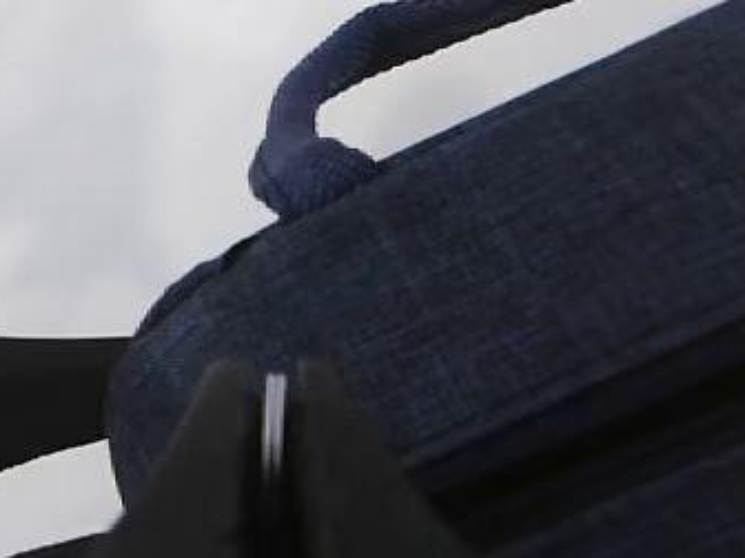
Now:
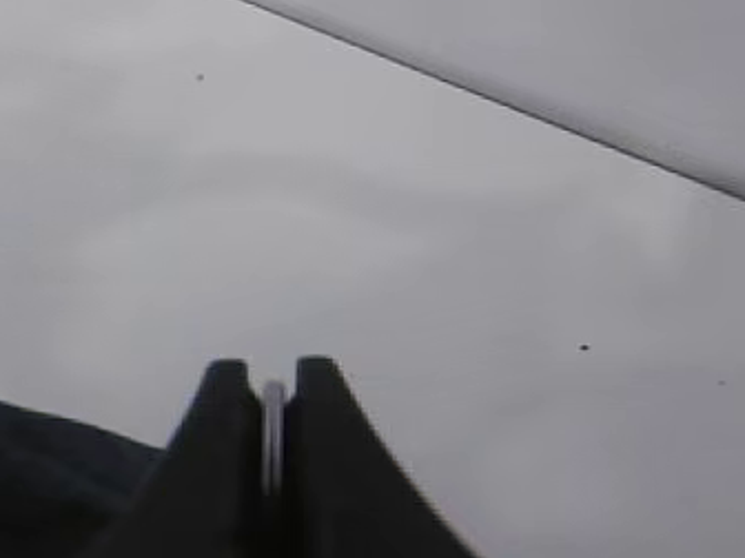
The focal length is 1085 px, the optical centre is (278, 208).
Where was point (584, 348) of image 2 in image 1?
out of view
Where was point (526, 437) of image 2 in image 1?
out of view
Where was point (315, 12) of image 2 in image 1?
out of view
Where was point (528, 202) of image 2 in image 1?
out of view
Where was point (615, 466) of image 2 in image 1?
out of view
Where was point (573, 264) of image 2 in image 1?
out of view
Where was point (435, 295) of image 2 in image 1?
out of view
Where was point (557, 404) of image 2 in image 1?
out of view
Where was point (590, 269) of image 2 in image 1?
out of view
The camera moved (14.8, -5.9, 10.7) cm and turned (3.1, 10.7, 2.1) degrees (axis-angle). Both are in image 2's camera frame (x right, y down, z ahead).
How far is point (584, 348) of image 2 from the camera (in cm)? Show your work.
In image 1: out of view, so can't triangulate
Depth ~ 29.0 cm
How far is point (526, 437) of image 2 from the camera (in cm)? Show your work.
In image 1: out of view, so can't triangulate
Depth ~ 27.9 cm
